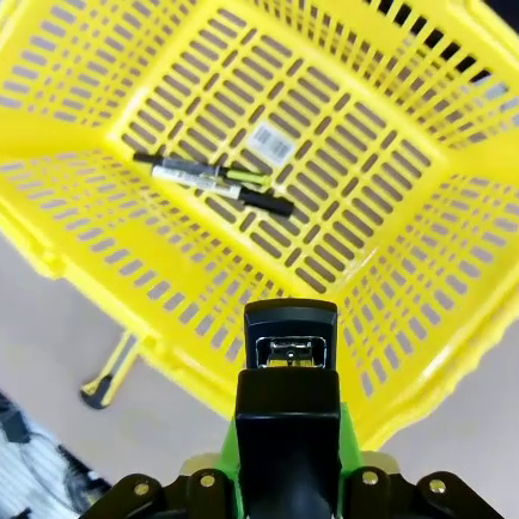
Input: Is the white label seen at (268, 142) under 8cm across? (Y/N)
Output: Y
Input: in this photo, which way does the basket seen at (438, 164) have to slide to end up at the white label: right or left?
Output: left
